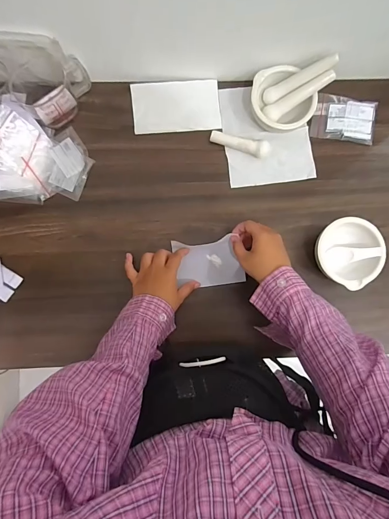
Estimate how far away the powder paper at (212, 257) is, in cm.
49.7
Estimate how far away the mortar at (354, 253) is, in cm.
48.6
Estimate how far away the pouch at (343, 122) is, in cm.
51.8
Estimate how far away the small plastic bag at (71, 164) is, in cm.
49.6
